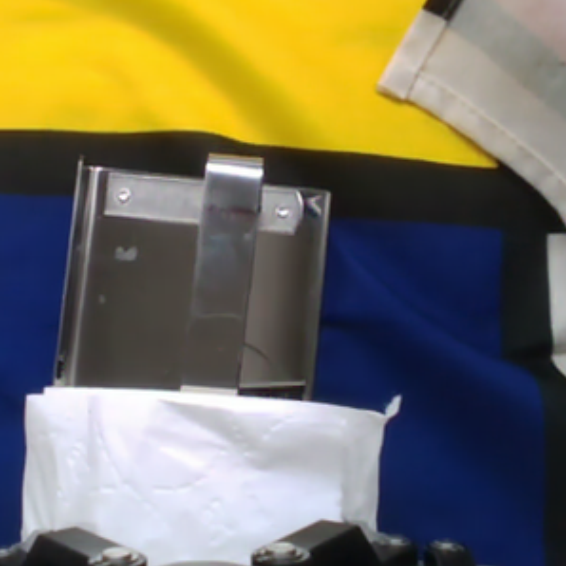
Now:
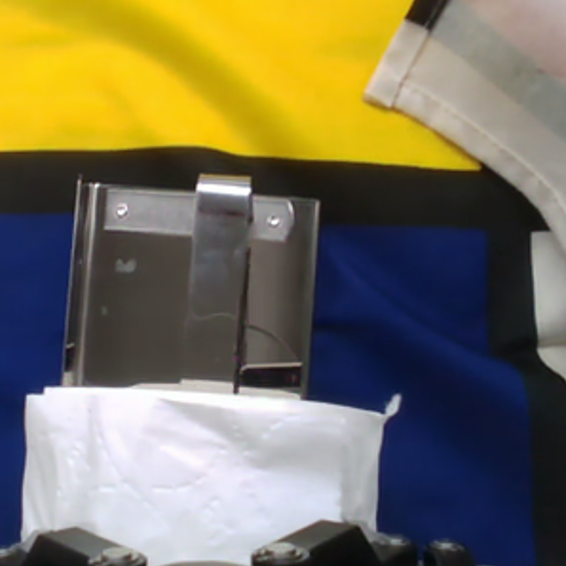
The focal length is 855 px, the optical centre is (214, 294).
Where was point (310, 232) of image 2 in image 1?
[320, 225]
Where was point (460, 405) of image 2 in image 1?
[471, 411]
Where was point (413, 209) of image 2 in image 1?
[426, 206]
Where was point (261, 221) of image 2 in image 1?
[269, 211]
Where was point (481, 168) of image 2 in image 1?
[497, 165]
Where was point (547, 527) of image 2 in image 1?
[559, 542]
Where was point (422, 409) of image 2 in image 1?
[429, 411]
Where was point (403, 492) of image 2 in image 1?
[409, 501]
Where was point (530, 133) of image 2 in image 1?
[551, 130]
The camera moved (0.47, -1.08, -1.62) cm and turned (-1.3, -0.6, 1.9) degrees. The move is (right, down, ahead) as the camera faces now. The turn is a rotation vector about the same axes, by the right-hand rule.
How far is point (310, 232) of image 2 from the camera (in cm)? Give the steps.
Match in image 1: (320, 225)
Lens distortion: small
With the camera's turn undone = (320, 225) rotated by (1.3, 0.6, -1.9) degrees = (327, 202)
Disparity in y = 202 − 232 = -30 px
Pixels from centre = 202 − 294 = -92 px
Depth = (focal length × move down − pixels from centre × move ahead) ÷ disparity = (855 × (-1.08) − (-92) × (-1.62)) ÷ (-30) = (-923.4 − 149.04) ÷ (-30) = -1072.44 ÷ (-30) = 35.7 cm
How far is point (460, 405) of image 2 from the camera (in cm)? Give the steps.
Match in image 1: (471, 411)
Lens distortion: small
With the camera's turn undone = (471, 411) rotated by (1.3, 0.6, -1.9) degrees = (483, 383)
Disparity in x = 483 − 460 = 23 px
Pixels from centre = 483 − 214 = 269 px
Depth = (focal length × move right − pixels from centre × move ahead) ÷ disparity = (855 × 0.47 − 269 × (-1.62)) ÷ 23 = (401.85 − (-435.78)) ÷ 23 = 837.63 ÷ 23 = 36.4 cm
